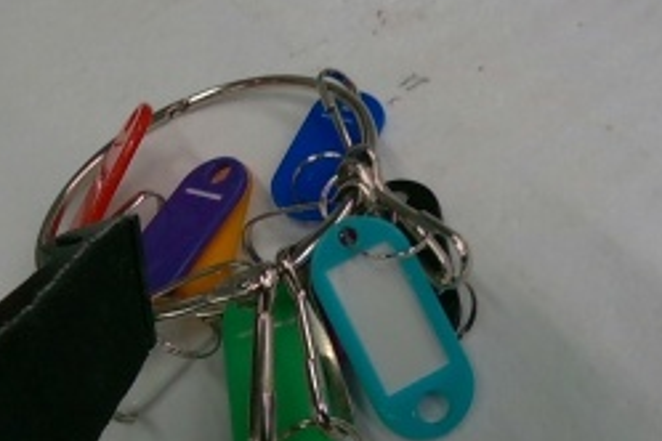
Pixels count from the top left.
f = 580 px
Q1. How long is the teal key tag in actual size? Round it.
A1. 0.05 m

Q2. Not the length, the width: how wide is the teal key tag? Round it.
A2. 0.02 m

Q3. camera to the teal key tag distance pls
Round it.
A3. 0.12 m

